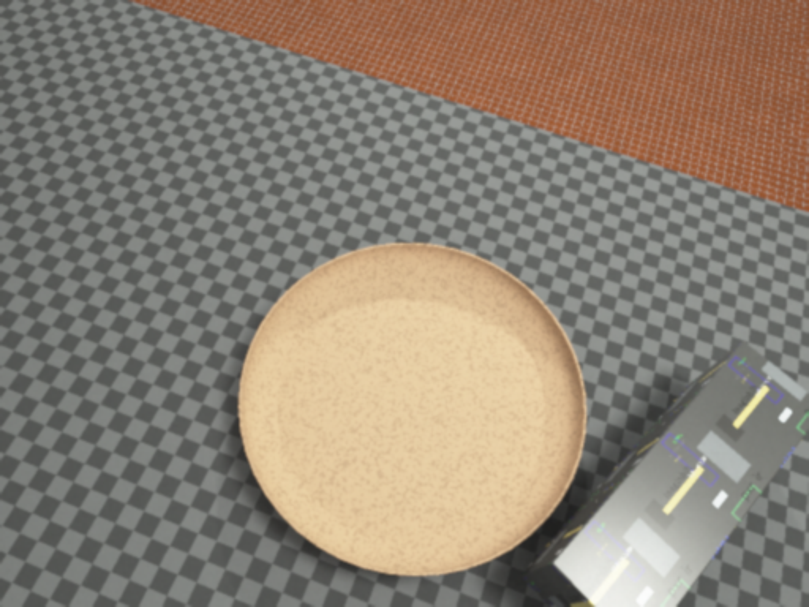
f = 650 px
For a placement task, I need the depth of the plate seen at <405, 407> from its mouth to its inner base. Around 2.2 cm
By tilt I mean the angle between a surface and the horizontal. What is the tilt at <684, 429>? Around 0 degrees
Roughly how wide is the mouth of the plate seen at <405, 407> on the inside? Around 22.2 cm
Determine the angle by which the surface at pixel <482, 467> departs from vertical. Around 90 degrees
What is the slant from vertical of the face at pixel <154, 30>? Around 90 degrees
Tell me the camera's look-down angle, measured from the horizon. Around 62 degrees
